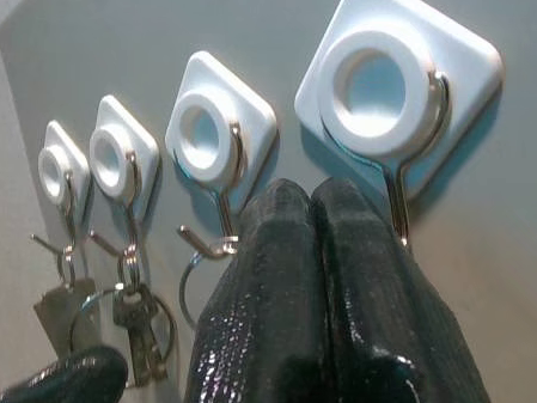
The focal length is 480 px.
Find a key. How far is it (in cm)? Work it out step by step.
Position in the image: (134, 311)
Endpoints: (126, 288), (158, 379)
Apparent size = √((158 - 126)² + (379 - 288)²) = 96 px
Real size ≈ 4.1 cm
Distance from the camera = focal length × real size / apparent size = 480 × 4.1 / 96 = 20.5 cm
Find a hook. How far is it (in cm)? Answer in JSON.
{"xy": [65, 255], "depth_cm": 25.3}
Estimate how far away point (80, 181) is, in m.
0.223
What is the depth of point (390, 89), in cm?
10.7
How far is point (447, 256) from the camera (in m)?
0.111
